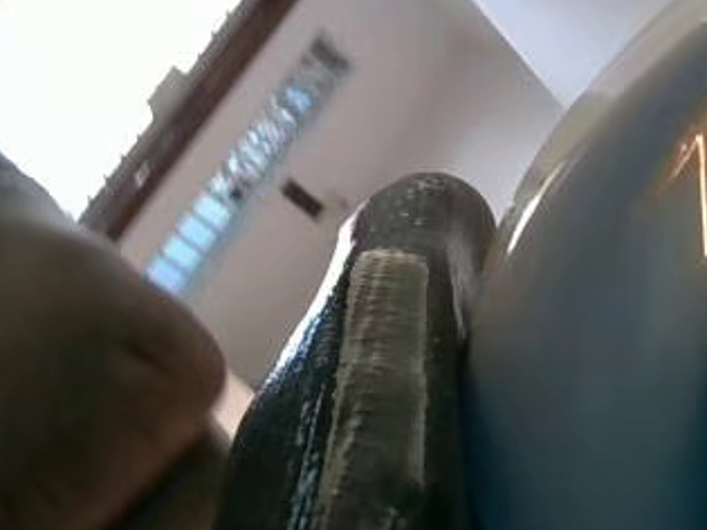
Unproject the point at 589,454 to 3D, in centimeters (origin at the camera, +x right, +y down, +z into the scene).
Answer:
(1.7, 1.3, 6.5)

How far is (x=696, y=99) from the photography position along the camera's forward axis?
6.3 centimetres

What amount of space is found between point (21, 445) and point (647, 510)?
859 millimetres

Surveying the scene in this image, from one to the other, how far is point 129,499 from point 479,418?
851mm

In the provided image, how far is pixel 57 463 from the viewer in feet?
2.76

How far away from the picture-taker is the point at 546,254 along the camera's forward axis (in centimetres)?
6.4

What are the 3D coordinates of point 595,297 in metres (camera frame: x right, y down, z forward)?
(0.017, 0.002, 0.064)

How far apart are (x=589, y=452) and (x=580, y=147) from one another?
2.2 centimetres

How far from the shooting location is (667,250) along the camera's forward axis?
2.52 inches

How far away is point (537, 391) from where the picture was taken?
66 millimetres

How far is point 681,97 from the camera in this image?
2.45 inches

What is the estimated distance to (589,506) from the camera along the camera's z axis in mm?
66

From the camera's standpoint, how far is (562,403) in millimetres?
66

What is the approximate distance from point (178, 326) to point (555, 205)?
0.87 metres

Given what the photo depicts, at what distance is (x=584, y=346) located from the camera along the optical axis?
6.5cm

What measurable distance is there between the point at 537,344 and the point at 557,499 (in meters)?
0.01

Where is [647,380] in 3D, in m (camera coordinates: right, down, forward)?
(0.021, 0.008, 0.065)
